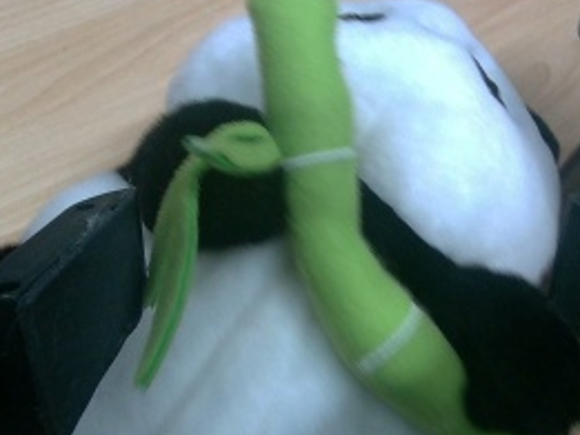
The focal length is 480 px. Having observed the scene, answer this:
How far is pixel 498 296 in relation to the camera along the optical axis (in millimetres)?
84

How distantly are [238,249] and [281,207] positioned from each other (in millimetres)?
13

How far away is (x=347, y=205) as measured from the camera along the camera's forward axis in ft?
0.303

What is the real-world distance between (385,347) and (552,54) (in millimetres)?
297

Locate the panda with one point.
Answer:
(434, 143)

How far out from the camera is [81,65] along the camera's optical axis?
25.4 centimetres

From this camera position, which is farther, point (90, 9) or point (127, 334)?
point (90, 9)

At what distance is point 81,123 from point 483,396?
22.0 cm

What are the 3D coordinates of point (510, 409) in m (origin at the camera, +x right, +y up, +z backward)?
(0.033, -0.029, -0.073)

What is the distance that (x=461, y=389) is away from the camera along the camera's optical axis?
0.263 feet

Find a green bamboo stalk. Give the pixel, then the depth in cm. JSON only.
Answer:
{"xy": [323, 189], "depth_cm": 9.1}

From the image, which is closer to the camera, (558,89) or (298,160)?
(298,160)

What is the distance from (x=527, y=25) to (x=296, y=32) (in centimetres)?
29.7

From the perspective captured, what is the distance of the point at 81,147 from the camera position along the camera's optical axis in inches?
9.02

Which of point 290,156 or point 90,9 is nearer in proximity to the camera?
point 290,156

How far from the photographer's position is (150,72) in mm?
257

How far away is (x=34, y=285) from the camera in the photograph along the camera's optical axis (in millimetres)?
63

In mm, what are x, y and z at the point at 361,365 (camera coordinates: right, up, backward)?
(13, -27, -87)

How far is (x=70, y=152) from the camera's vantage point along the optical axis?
227 mm
